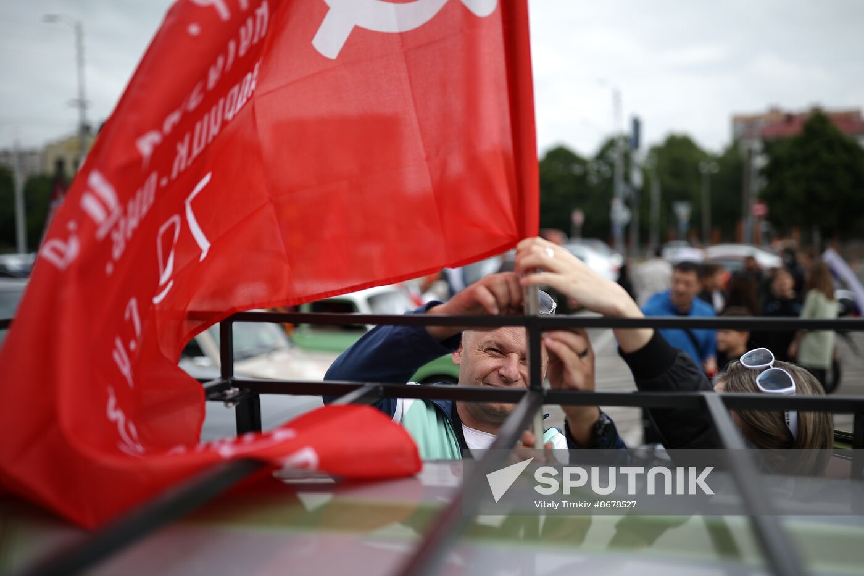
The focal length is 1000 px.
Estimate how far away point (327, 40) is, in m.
1.777
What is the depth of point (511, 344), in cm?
237.8
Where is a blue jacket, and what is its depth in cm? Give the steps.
Pixel: (399, 368)
Opposite edges: (350, 347), (622, 446)
Span in the image = sqrt((622 - 350)**2 + (446 - 347)**2) = 289 px
Physical span ~ 59.2 cm
Depth = focal length * physical span / span in the image = 1000 * 59.2 / 289 = 204.8 cm
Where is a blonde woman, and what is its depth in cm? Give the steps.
Pixel: (676, 370)
Opposite edges: (516, 258), (829, 446)
Span in the image = sqrt((829 - 516)**2 + (446 - 258)**2) = 365 px
Physical span ~ 61.9 cm
Depth = focal length * physical span / span in the image = 1000 * 61.9 / 365 = 169.6 cm
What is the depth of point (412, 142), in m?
1.785
